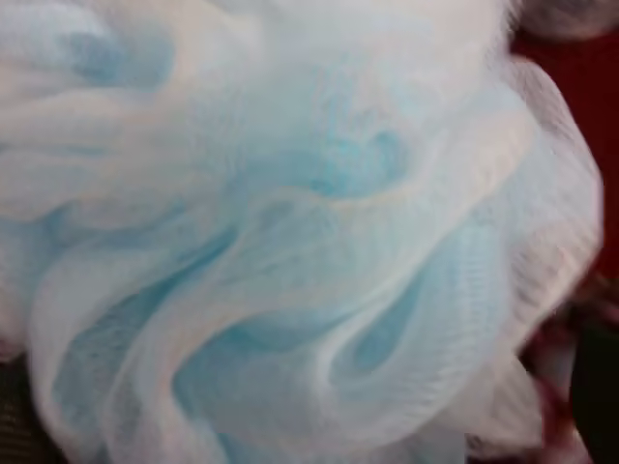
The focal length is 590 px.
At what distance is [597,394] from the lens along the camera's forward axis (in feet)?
0.361

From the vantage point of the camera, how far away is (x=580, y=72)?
0.704 ft

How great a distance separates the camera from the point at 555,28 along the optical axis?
214 mm

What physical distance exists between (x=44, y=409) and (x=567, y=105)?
190 millimetres

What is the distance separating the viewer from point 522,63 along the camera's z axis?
210 millimetres

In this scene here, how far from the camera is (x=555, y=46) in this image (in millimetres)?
214

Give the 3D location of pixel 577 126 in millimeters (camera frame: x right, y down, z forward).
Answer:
(94, -38, 212)

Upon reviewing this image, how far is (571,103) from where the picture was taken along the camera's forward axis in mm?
212

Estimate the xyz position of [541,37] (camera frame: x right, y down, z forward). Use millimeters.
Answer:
(82, -70, 213)

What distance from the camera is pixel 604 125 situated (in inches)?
8.45

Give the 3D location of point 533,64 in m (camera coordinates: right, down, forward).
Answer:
(0.078, -0.060, 0.211)

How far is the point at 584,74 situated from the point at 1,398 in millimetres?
208

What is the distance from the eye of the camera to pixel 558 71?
0.213 meters

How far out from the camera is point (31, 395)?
98 mm
